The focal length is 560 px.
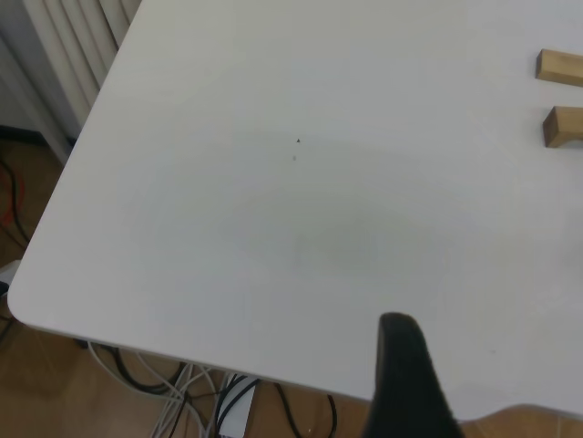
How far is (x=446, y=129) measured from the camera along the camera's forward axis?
0.566m

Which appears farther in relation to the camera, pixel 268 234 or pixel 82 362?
pixel 82 362

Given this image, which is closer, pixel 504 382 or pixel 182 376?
pixel 504 382

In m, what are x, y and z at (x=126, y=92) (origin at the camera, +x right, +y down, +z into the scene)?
(-0.181, -0.140, 0.592)

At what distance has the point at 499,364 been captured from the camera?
46.5 cm

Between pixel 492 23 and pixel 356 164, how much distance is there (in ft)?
0.784

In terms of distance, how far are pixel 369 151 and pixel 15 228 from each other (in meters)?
1.419

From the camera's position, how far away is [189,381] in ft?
4.413

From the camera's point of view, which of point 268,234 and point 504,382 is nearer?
point 504,382

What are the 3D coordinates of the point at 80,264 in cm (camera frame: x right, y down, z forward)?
(-19.7, 3.5, 50.9)

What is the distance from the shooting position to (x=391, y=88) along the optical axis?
588 millimetres

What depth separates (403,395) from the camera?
92mm

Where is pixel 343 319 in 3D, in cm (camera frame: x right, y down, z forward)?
(4.0, 8.2, 48.3)

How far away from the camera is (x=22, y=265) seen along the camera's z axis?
1.670 ft

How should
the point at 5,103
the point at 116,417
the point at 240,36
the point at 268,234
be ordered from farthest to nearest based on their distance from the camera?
the point at 5,103
the point at 116,417
the point at 240,36
the point at 268,234

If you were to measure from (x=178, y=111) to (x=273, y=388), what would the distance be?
0.906m

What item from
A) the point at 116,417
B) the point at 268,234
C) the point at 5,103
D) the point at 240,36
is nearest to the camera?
the point at 268,234

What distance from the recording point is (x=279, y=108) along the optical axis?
0.580m

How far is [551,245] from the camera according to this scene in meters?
0.510

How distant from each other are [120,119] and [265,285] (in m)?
0.236

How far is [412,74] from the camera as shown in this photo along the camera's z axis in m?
0.596

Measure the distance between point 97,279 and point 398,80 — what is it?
362 mm

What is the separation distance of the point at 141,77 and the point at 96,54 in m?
0.293
